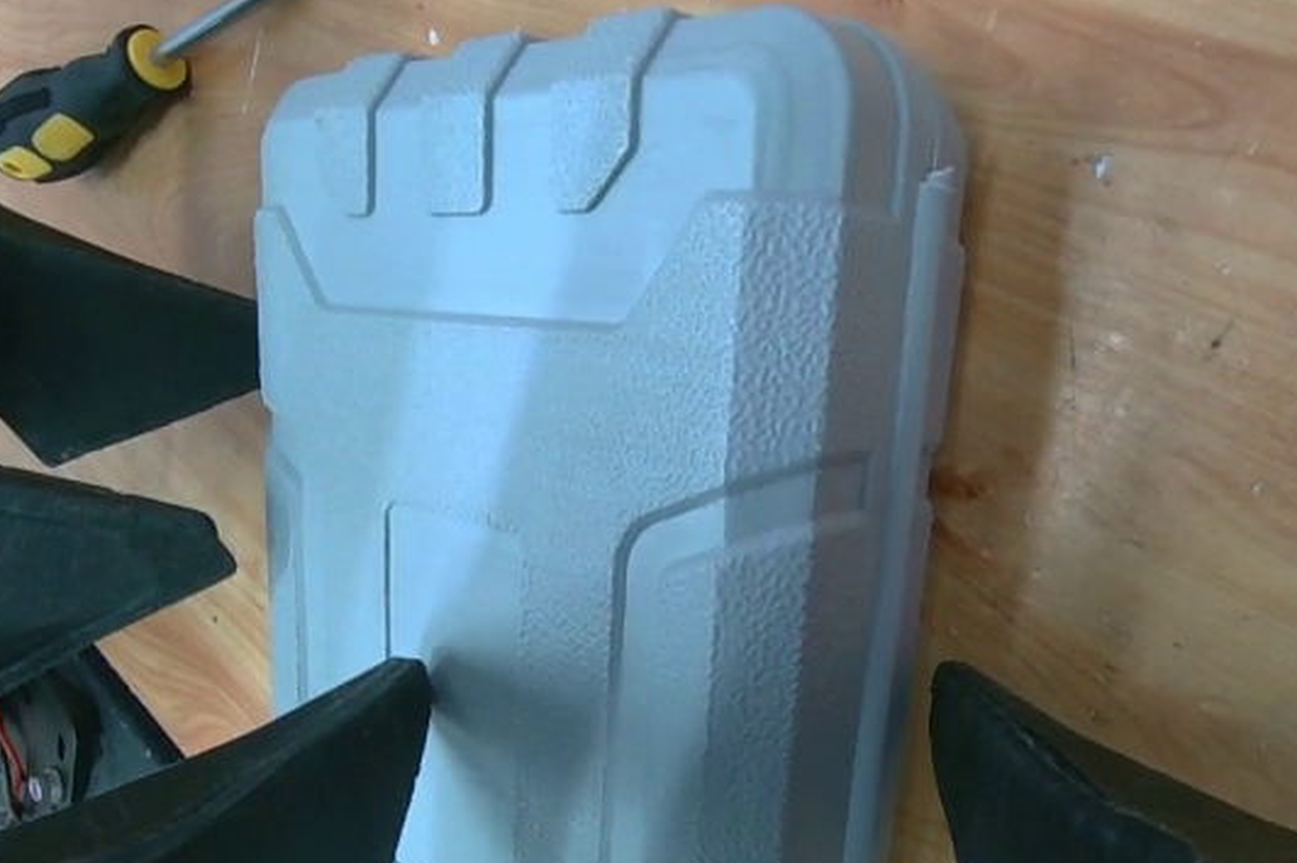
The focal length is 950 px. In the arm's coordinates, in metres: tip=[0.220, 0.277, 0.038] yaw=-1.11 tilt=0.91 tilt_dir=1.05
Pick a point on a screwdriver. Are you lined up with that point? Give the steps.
Screwdriver: pixel (54, 118)
Going straight down, the gripper lands at: (676, 686)
Error right in the image ≈ -0.220 m
Error up in the image ≈ 0.123 m
Image right, in the arm's axes = (cos(yaw), sin(yaw)) = (cos(-1.11), sin(-1.11)) = (0.445, -0.896)
Image up, in the arm's axes = (-sin(yaw), cos(yaw)) = (0.896, 0.445)
Move = error right × image right + error up × image up = -0.220 × (0.445, -0.896) + 0.123 × (0.896, 0.445) = (0.012, 0.252) m
Goal = tip + move = (0.220, 0.277) + (0.012, 0.252) = (0.232, 0.529) m
Distance to move = √(0.012² + 0.252²) = 0.252 m
Lined up (within 0.02 m)? 0.252 ≥ 0.02, so no
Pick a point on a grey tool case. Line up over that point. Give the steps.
Grey tool case: pixel (608, 293)
Going straight down, the gripper lands at: (676, 686)
Error right in the image ≈ 0.007 m (measured parallel to the ground, though from here the point appears left of the landing spot)
Error up in the image ≈ 0.057 m
Image right, in the arm's axes = (cos(yaw), sin(yaw)) = (cos(-1.11), sin(-1.11)) = (0.445, -0.896)
Image up, in the arm's axes = (-sin(yaw), cos(yaw)) = (0.896, 0.445)
Move = error right × image right + error up × image up = 0.007 × (0.445, -0.896) + 0.057 × (0.896, 0.445) = (0.054, 0.019) m
Goal = tip + move = (0.220, 0.277) + (0.054, 0.019) = (0.274, 0.296) m
Distance to move = √(0.054² + 0.019²) = 0.057 m
Lined up already (within 0.02 m)? 0.057 ≥ 0.02, so no
